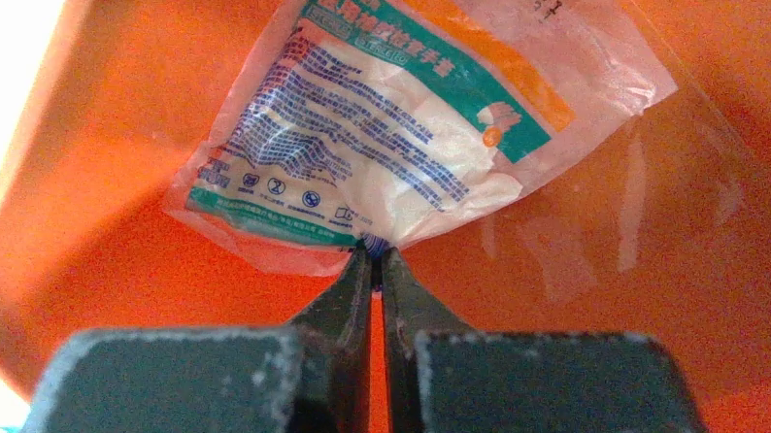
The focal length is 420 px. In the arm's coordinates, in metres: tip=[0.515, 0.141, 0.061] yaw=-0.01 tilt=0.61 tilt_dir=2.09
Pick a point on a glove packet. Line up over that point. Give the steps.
Glove packet: at (382, 135)
Spot straight below the gripper: (406, 215)
Gap right in the image ≈ 0.006 m (measured parallel to the ground, though from here the point appears left of the landing spot)
Gap up in the image ≈ 0.044 m
Image right, in the arm's axes = (cos(yaw), sin(yaw)) = (cos(-0.01), sin(-0.01)) = (1.000, -0.010)
Image up, in the arm's axes = (-sin(yaw), cos(yaw)) = (0.010, 1.000)
Move = gap right × image right + gap up × image up = 0.006 × (1.000, -0.010) + 0.044 × (0.010, 1.000) = (0.006, 0.044) m
Goal = tip + move = (0.515, 0.141) + (0.006, 0.044) = (0.521, 0.185) m
Distance to move = √(0.006² + 0.044²) = 0.044 m
Already lined up (within 0.02 m)? 0.044 ≥ 0.02, so no
